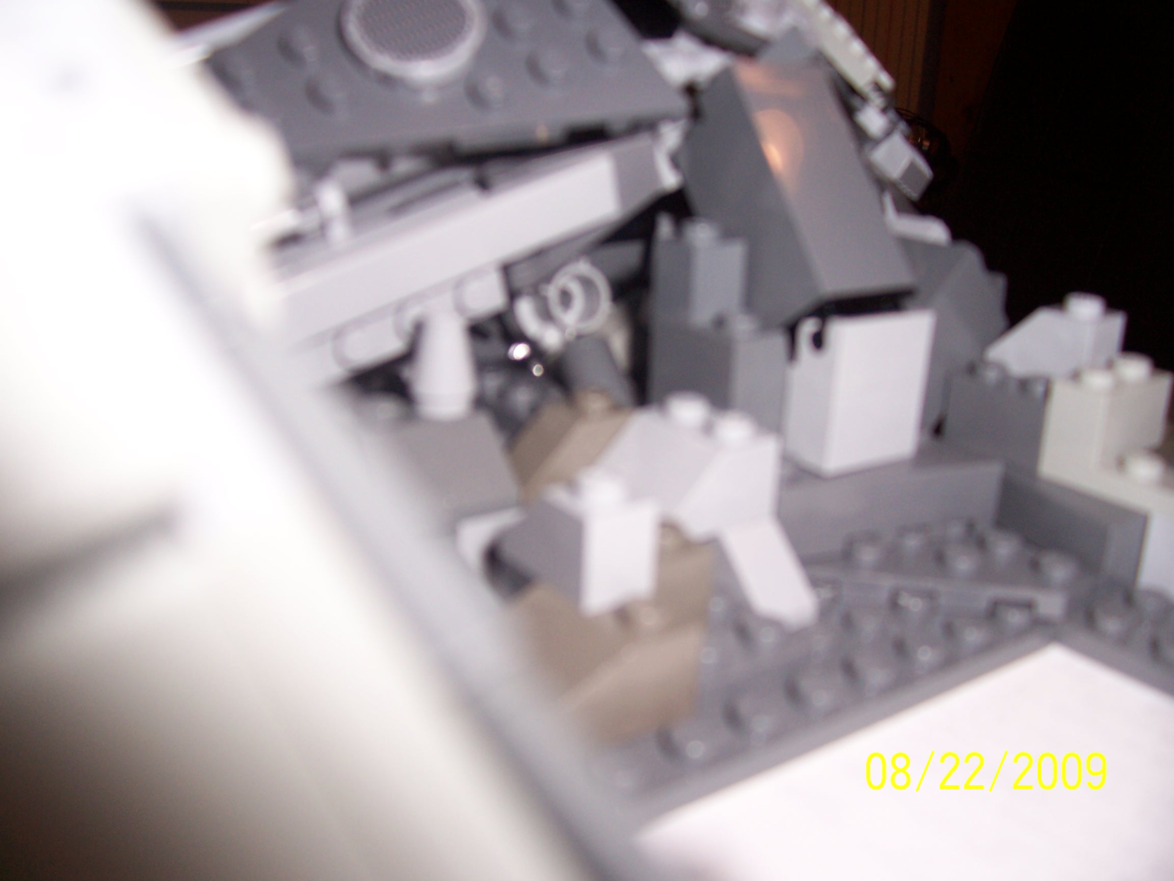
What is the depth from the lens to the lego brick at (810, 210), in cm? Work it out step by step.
Edges: (734, 64), (831, 303)
Actual size across the view ≈ 3.2 cm
Apparent size = √((831 - 734)² + (303 - 64)²) = 258 px
Focal length ≈ 1150 px
Depth = focal length · actual size / apparent size = 1150 · 3.2 / 258 = 14.3 cm
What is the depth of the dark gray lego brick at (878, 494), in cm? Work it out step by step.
Edges: (778, 517), (1003, 476)
Actual size across the view ≈ 2.9 cm
Apparent size = √((1003 - 778)² + (517 - 476)²) = 229 px
Depth = focal length · actual size / apparent size = 1150 · 2.9 / 229 = 14.6 cm
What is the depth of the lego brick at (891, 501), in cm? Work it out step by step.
Edges: (778, 518), (1002, 476)
Actual size across the view ≈ 2.9 cm
Apparent size = √((1002 - 778)² + (518 - 476)²) = 228 px
Depth = focal length · actual size / apparent size = 1150 · 2.9 / 228 = 14.6 cm
